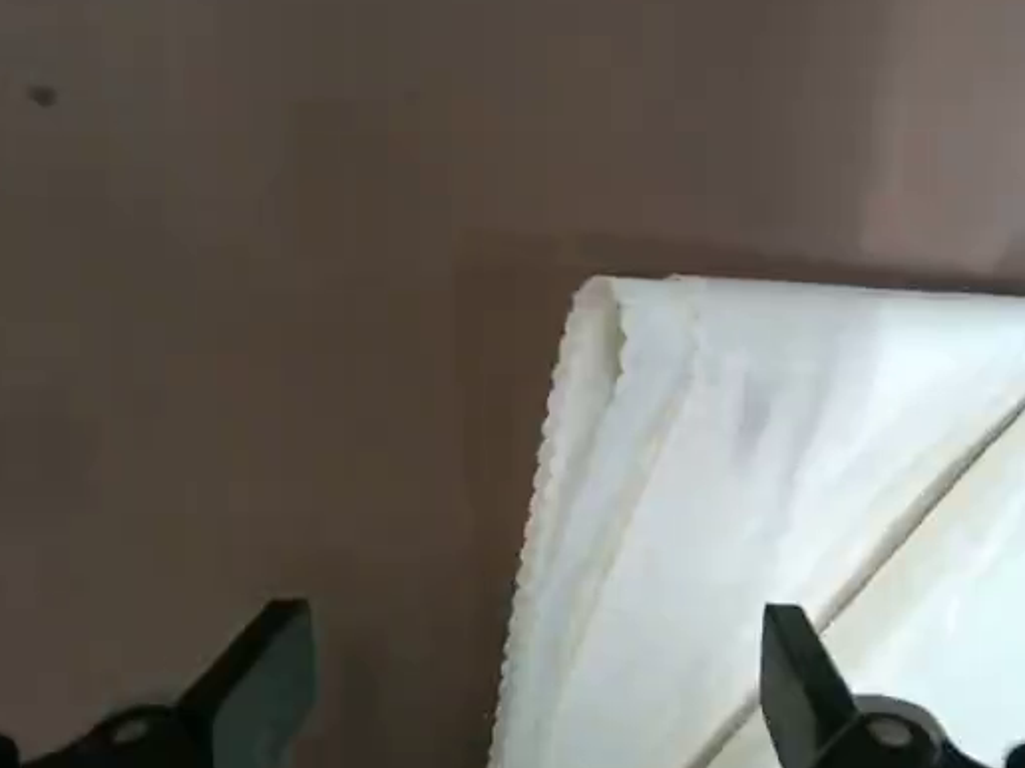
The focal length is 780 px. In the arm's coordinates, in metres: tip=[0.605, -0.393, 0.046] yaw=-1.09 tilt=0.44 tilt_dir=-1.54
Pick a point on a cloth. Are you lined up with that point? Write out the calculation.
Cloth: at (970, 478)
Where the gripper would land: (480, 510)
Error right in the picture ≈ 0.149 m
Error up in the picture ≈ -0.012 m (measured in the arm's xy plane; from this camera angle, the point appears above the landing spot)
Picture right, in the arm's axes = (cos(yaw), sin(yaw)) = (cos(-1.09), sin(-1.09)) = (0.462, -0.887)
Picture up, in the arm's axes = (-sin(yaw), cos(yaw)) = (0.887, 0.462)
Move = error right × picture right + error up × picture up = 0.149 × (0.462, -0.887) + (-0.012) × (0.887, 0.462) = (0.058, -0.138) m
New position = tip + move = (0.605, -0.393) + (0.058, -0.138) = (0.663, -0.531) m
Length of the move = √(0.058² + (-0.138)²) = 0.150 m
Lined up (within 0.02 m)? 0.150 ≥ 0.02, so no
